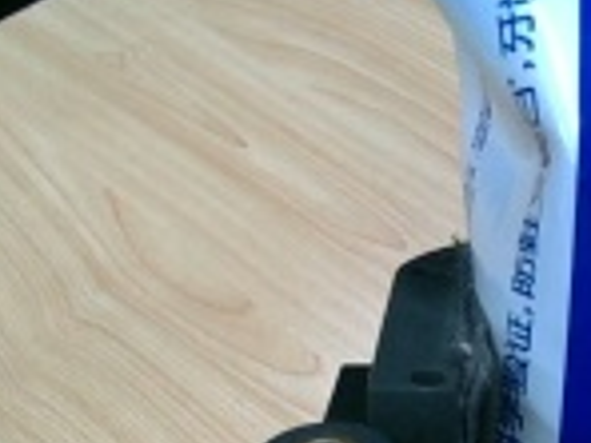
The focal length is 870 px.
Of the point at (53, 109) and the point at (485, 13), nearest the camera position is the point at (485, 13).
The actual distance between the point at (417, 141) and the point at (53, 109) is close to 6.8 inches.
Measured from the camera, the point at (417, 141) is 15.3 inches away.
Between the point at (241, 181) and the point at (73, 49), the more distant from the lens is the point at (73, 49).
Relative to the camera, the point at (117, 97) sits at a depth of 17.4 inches.
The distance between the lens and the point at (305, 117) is 16.2 inches.
